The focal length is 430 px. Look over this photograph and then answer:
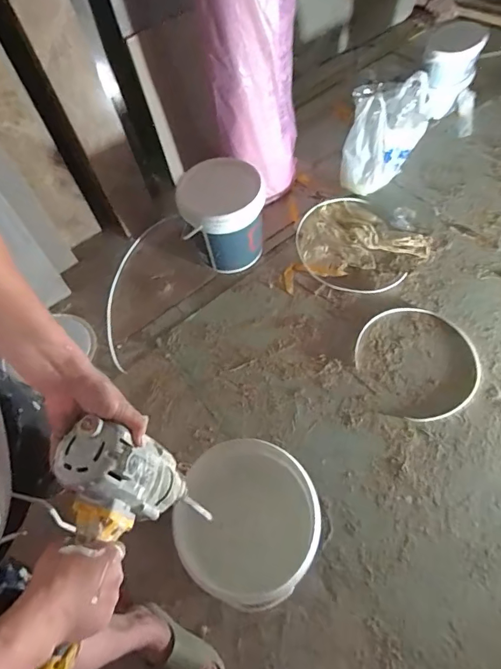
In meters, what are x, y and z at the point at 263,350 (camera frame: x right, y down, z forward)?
(0.042, 0.040, 1.499)

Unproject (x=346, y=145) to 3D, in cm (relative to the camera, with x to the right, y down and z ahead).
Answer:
(40.8, -82.5, 178.4)

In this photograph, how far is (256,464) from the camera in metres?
1.027

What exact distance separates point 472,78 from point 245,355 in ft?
5.838

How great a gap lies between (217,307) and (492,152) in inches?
59.65

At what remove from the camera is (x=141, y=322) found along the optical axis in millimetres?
1600

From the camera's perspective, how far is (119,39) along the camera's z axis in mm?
1438

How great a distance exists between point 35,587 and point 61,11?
146.9cm

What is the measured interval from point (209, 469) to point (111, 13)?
4.982 feet

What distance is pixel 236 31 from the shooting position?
120.6 cm

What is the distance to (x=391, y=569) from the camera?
1182mm

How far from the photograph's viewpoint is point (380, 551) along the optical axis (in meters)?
1.200

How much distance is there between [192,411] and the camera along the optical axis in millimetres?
1414

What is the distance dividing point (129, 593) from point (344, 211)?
149.8cm

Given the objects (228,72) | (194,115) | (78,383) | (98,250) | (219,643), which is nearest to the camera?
(78,383)

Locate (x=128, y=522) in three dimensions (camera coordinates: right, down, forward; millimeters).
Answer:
(-151, 224, 555)

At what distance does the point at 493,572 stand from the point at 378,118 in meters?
1.501

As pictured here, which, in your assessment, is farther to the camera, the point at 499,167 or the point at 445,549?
the point at 499,167

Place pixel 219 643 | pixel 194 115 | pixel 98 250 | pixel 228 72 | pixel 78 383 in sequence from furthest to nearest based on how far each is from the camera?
pixel 98 250 > pixel 194 115 > pixel 228 72 > pixel 219 643 > pixel 78 383

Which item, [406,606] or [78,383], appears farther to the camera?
[406,606]

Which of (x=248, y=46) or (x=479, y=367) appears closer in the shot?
(x=248, y=46)

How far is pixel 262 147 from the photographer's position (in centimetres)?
155.2

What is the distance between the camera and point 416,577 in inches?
45.98
